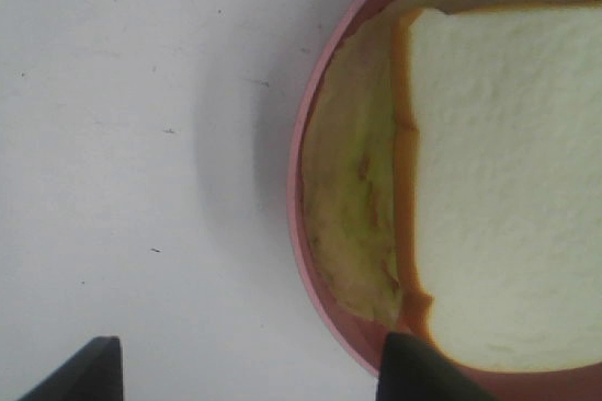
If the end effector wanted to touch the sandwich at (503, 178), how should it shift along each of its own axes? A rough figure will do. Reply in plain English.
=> Head 9 cm right, 2 cm up and 8 cm forward.
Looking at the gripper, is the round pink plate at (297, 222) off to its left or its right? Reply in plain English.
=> Right, as far as I can tell.
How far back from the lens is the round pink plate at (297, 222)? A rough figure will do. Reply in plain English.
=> It's roughly 22 cm from the lens.
